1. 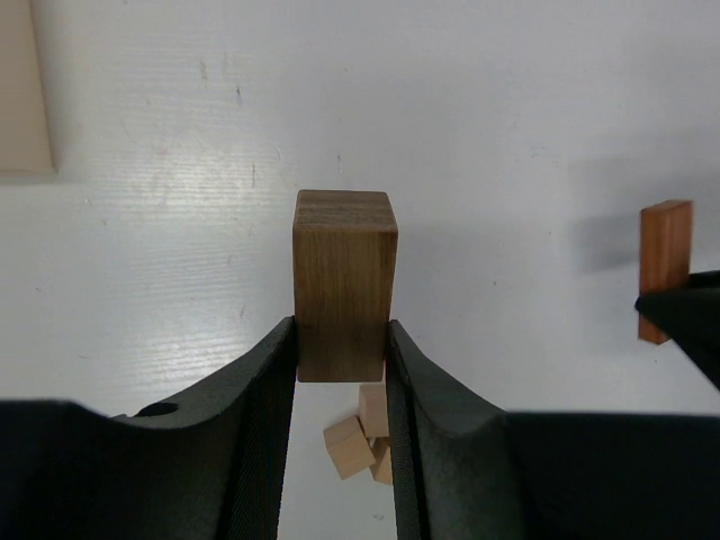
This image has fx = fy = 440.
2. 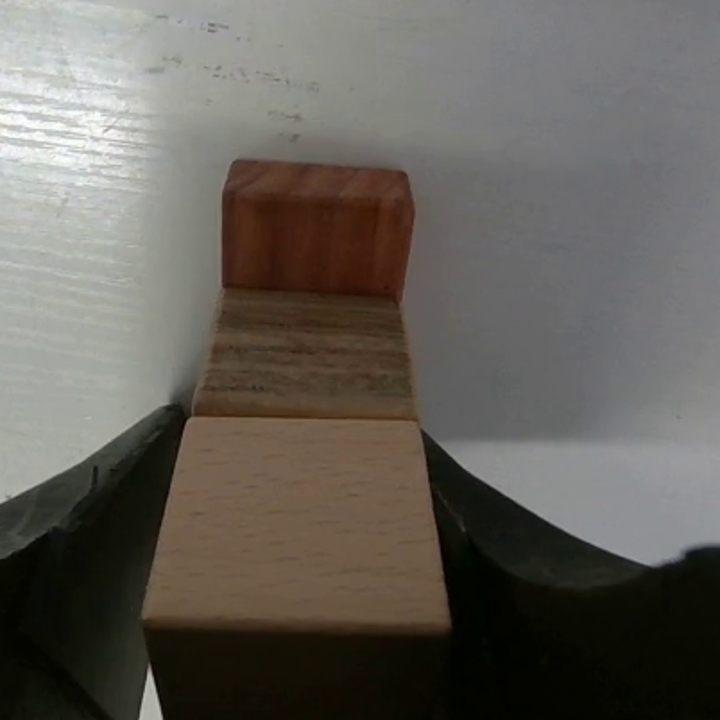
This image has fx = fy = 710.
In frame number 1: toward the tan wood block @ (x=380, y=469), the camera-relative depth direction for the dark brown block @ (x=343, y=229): farther
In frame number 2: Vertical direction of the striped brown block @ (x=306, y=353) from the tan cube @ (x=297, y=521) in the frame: up
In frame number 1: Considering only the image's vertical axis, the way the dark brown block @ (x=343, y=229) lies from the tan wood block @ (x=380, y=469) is up.
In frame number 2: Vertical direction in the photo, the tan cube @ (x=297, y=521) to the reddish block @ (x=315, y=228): up.
